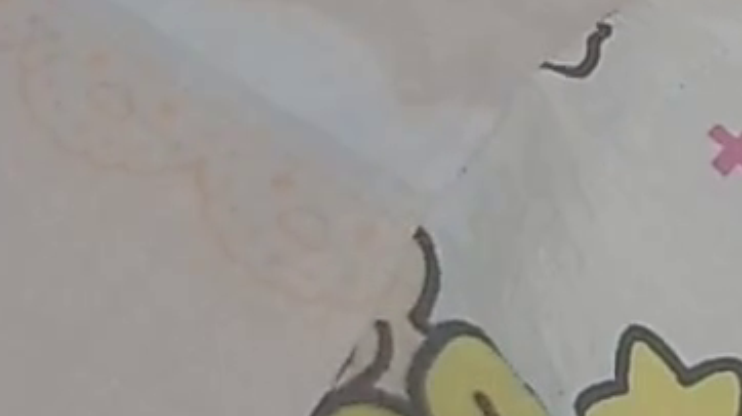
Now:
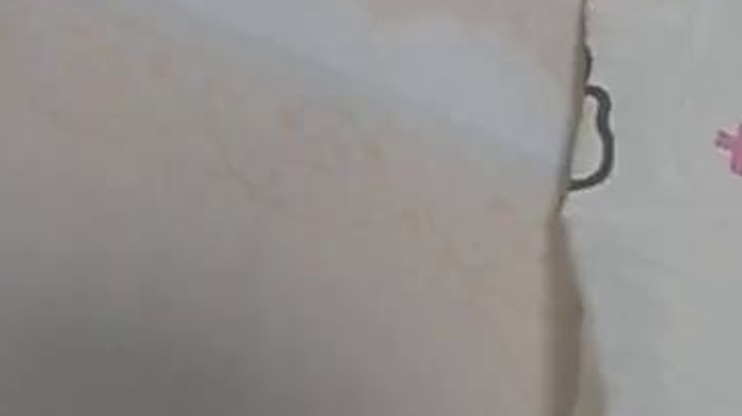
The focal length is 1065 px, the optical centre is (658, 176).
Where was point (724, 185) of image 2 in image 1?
moved
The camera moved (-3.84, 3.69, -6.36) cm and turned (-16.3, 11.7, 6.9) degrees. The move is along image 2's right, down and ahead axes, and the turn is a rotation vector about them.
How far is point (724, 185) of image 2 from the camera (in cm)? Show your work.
In image 1: it moved, so can't triangulate
Depth ~ 14.1 cm
